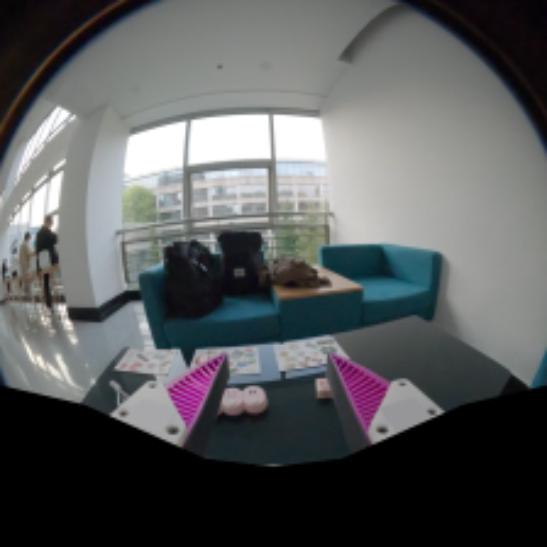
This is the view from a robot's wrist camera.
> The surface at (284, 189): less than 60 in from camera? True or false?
False.
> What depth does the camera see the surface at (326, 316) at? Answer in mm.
1034
